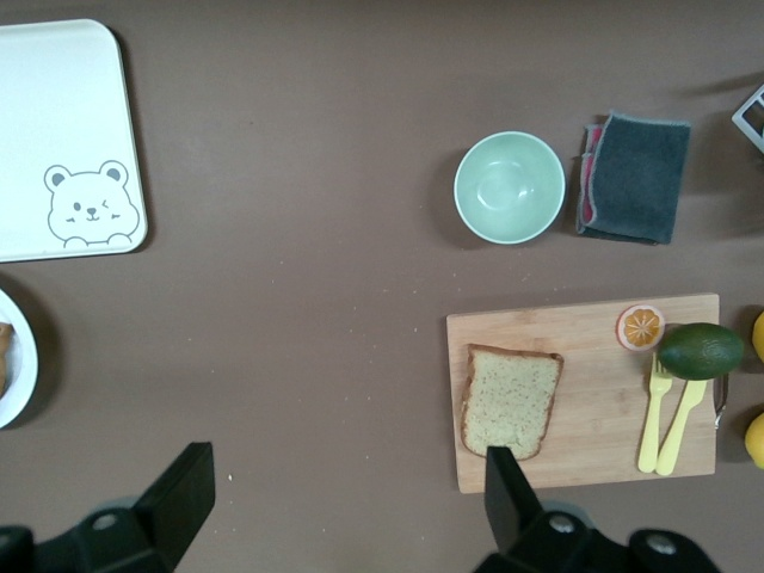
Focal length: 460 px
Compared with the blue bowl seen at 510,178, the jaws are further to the left in the image.
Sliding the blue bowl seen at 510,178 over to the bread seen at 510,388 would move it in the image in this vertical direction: down.
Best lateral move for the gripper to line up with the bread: right.
